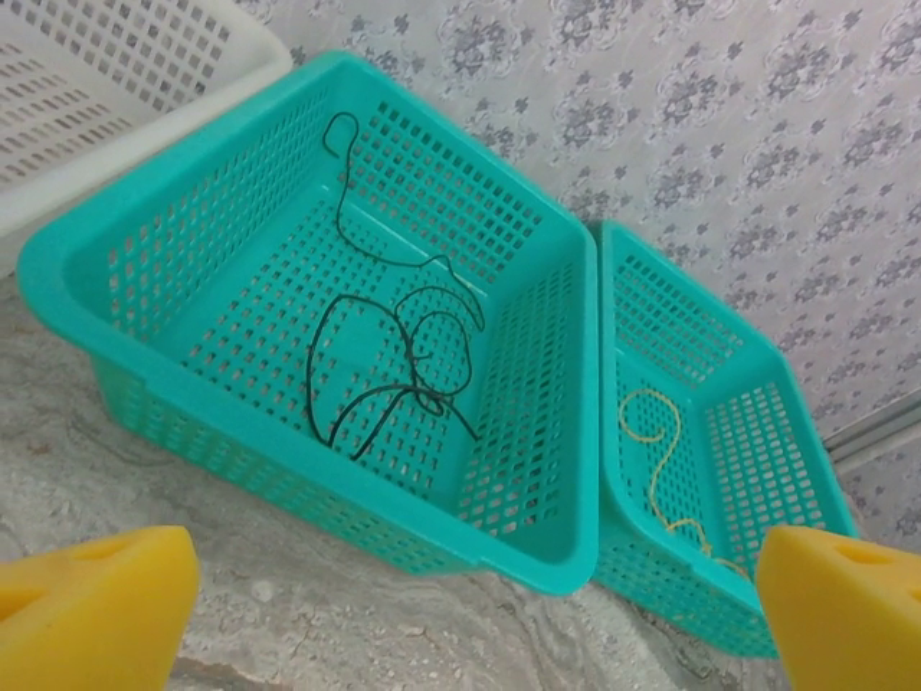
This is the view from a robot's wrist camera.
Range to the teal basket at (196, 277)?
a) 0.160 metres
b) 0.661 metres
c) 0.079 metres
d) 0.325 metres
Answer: d) 0.325 metres
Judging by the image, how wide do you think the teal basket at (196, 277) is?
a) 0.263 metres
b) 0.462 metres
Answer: a) 0.263 metres
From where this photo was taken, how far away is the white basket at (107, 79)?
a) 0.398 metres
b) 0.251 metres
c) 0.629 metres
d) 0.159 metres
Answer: a) 0.398 metres
